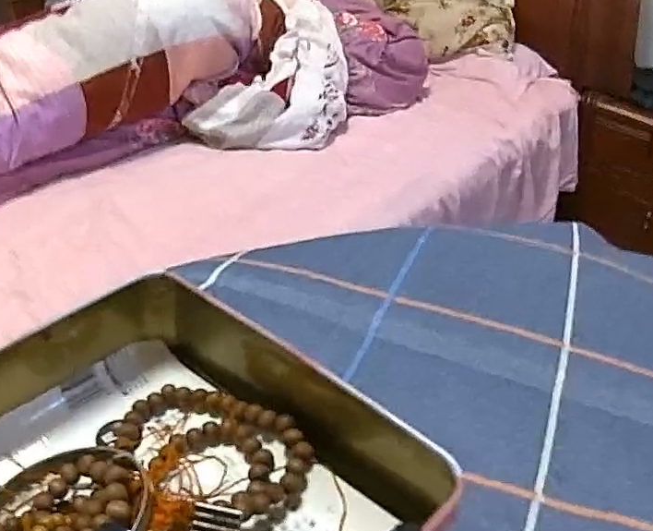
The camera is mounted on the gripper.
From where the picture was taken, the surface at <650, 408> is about 22.6 centimeters away.
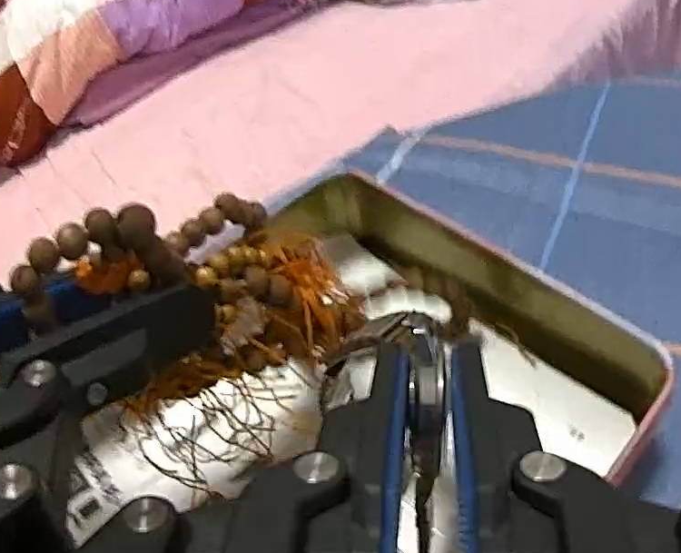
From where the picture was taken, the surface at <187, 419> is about 20.1 centimeters away.
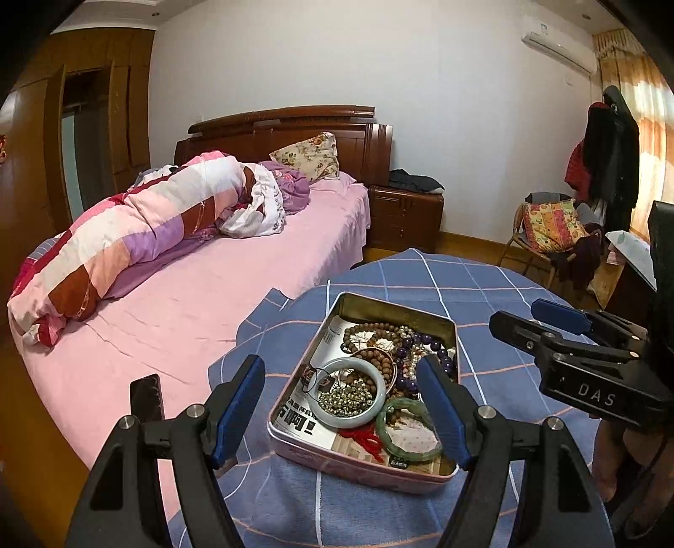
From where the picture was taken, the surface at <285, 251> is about 85.5 centimeters away.
